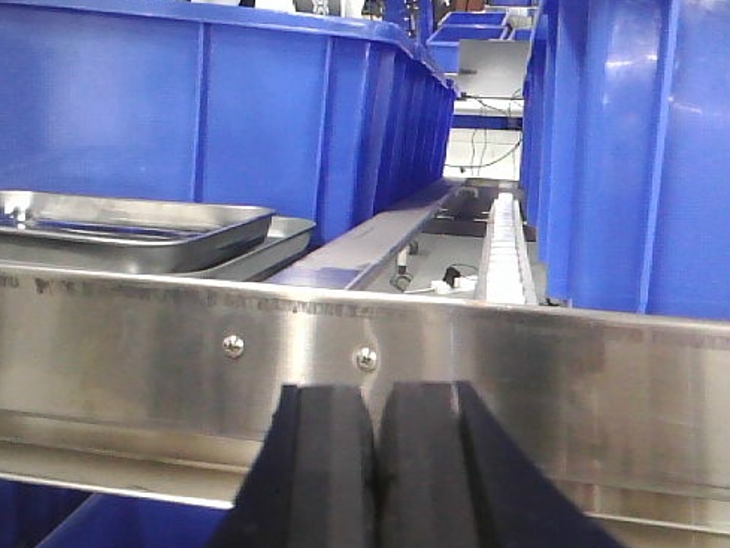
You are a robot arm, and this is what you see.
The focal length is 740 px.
**Question:** Nearer to camera: the spot at column 536, row 344, or the top tray at column 69, row 218? Reply in plain English.
**Answer:** Of the top tray at column 69, row 218 and the spot at column 536, row 344, the one nearer the lens is the spot at column 536, row 344.

**Question:** Is the spot at column 48, row 388 less than 54 cm out from the lens? Answer yes or no.
**Answer:** Yes.

**Question:** Camera distance of the spot at column 706, row 397? No need to be exact. Reply in plain English.
**Answer:** The camera sees the spot at column 706, row 397 at a depth of 27 cm.

**Question:** Of the spot at column 715, row 466 and the spot at column 72, row 5, which one is farther from the camera? Reply in plain English.
**Answer:** Seen from the camera, of the spot at column 72, row 5 and the spot at column 715, row 466 the further one is the spot at column 72, row 5.

**Question:** Depth estimate for the spot at column 70, row 323, please. No need to be exact. Reply in plain English.
**Answer:** The spot at column 70, row 323 has a depth from the camera of 32 cm.

